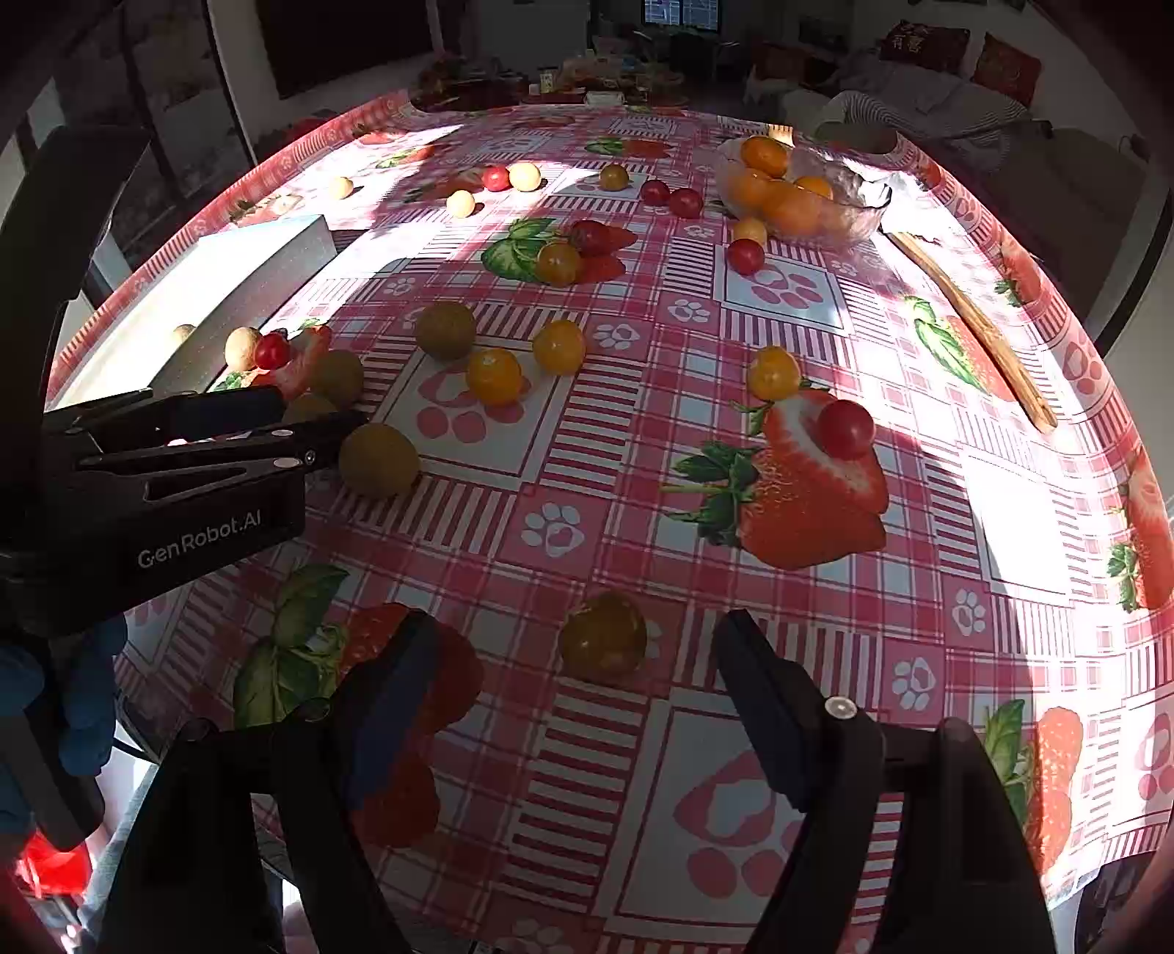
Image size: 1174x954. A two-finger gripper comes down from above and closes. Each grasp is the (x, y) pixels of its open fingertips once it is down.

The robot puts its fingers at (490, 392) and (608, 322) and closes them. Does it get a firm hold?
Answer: No

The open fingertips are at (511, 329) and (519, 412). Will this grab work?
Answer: No

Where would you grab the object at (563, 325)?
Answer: [[510, 349], [611, 379]]

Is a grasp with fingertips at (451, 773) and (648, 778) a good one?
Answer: No

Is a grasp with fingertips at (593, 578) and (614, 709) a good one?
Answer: Yes

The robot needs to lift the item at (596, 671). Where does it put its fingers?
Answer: [[524, 634], [686, 647]]

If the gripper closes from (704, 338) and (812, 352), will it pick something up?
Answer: No

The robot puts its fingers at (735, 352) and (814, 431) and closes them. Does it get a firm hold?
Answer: No

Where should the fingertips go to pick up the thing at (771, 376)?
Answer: [[708, 376], [825, 394]]

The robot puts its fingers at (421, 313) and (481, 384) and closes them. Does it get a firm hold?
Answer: No

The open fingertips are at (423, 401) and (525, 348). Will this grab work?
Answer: No

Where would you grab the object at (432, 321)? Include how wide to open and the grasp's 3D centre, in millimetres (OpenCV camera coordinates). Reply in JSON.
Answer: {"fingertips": [[397, 363], [502, 327]], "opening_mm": 48, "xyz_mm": [-53, -66, 178]}

